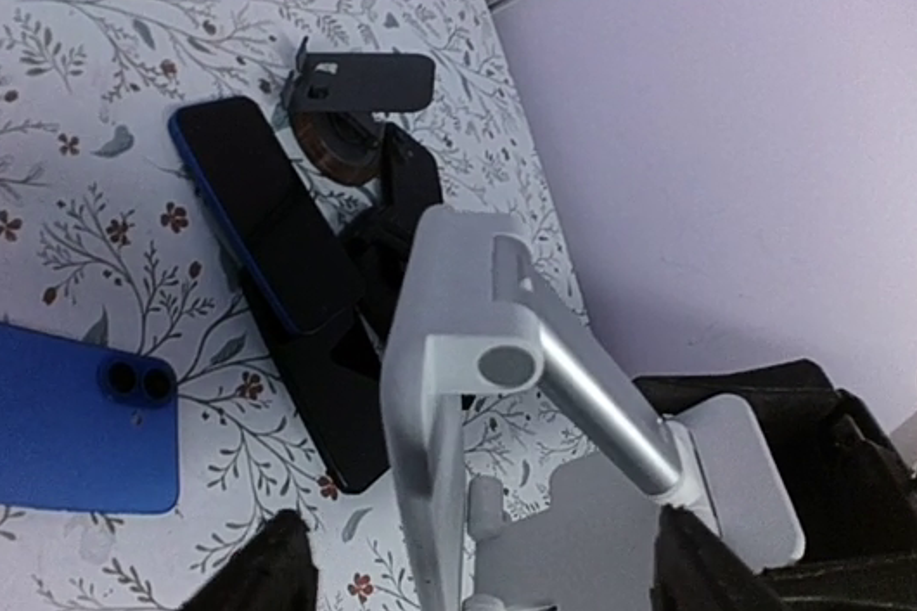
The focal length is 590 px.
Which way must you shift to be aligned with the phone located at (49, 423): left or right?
left

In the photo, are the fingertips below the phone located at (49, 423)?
yes

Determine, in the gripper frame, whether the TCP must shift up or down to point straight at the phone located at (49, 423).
down

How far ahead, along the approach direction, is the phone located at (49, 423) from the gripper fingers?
7.1 cm

